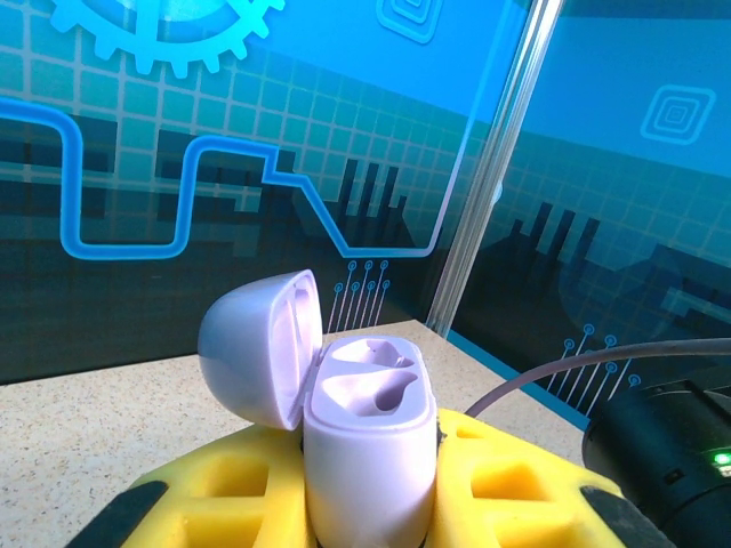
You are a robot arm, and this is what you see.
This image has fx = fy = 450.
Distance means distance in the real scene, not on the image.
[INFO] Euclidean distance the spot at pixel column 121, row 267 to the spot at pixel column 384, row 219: 402 millimeters
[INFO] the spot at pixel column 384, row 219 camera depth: 747 millimeters
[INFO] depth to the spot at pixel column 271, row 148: 568 millimeters
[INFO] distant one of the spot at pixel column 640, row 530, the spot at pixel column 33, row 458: the spot at pixel column 33, row 458
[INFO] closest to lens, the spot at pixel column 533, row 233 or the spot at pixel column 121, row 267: the spot at pixel column 121, row 267
